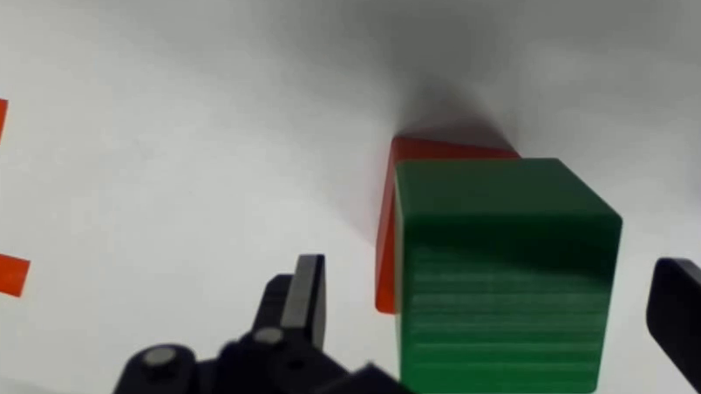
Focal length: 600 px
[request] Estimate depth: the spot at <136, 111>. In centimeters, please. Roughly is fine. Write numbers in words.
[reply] twenty-three centimetres
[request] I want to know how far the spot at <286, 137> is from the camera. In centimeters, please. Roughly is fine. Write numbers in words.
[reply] twenty-three centimetres
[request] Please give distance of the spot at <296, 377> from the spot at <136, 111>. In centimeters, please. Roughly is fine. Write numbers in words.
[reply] sixteen centimetres
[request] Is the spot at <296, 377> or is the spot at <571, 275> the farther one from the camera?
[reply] the spot at <571, 275>
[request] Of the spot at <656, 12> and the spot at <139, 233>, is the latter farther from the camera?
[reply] yep
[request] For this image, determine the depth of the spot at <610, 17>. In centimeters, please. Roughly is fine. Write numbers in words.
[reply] twenty-one centimetres
